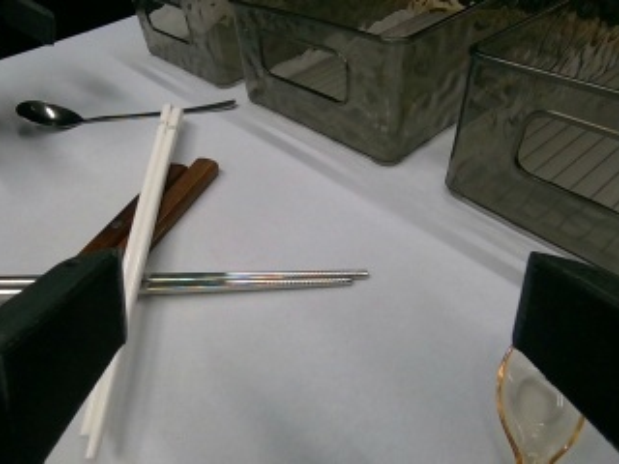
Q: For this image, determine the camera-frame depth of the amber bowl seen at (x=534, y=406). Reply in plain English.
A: Along the camera's viewing axis, the amber bowl seen at (x=534, y=406) is 15.2cm out.
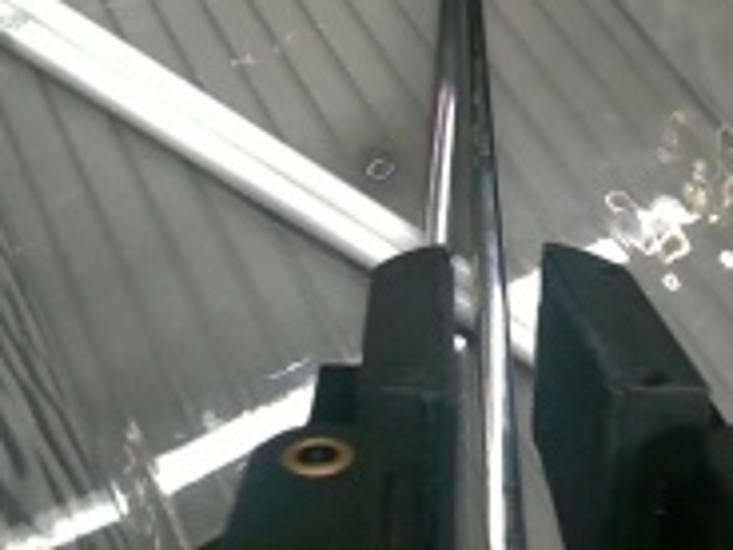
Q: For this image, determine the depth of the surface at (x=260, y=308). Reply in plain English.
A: Along the camera's viewing axis, the surface at (x=260, y=308) is 17.5cm out.
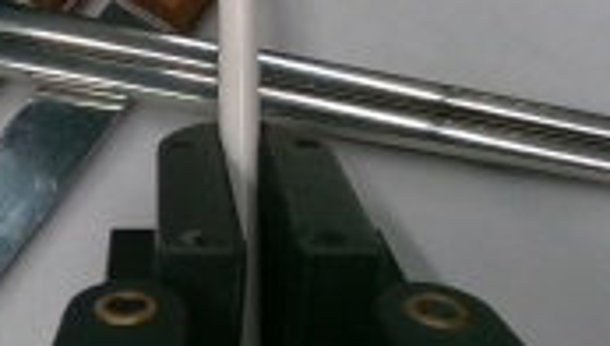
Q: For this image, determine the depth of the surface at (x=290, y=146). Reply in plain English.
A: Along the camera's viewing axis, the surface at (x=290, y=146) is 9.3cm out.
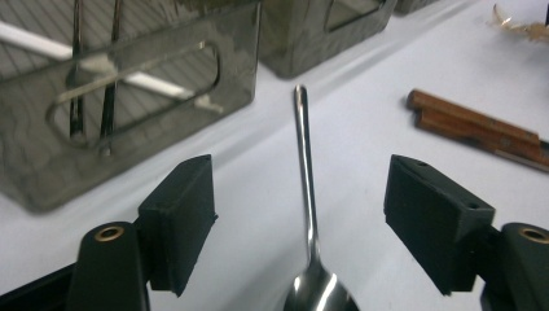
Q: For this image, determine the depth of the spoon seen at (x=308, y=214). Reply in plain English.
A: Along the camera's viewing axis, the spoon seen at (x=308, y=214) is 16.2cm out.
